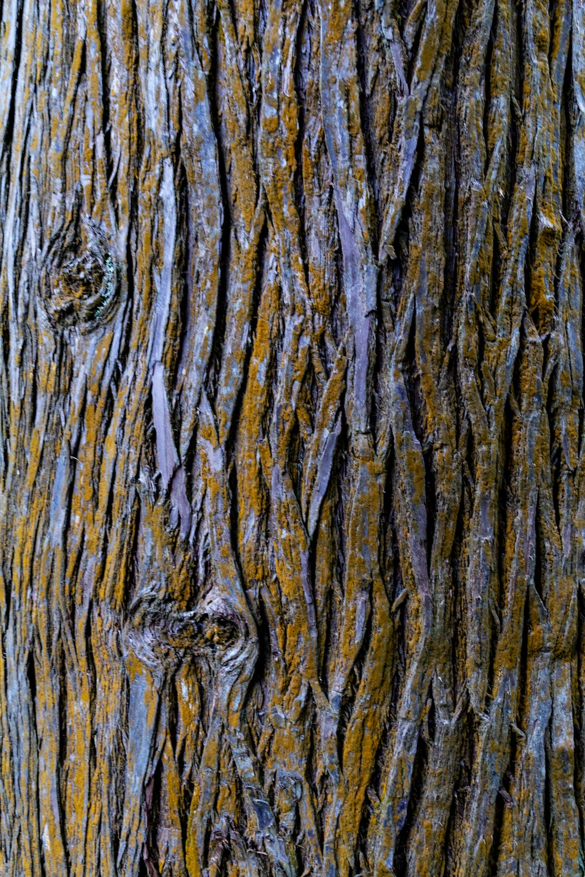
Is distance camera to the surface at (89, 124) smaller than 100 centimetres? yes
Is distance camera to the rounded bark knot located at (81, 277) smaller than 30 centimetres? no
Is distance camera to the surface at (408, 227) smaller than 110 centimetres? yes
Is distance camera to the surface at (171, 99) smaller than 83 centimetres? yes
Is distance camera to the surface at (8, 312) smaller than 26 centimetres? no
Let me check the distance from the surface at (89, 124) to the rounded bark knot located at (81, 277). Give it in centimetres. Estimated: 8.7 centimetres.
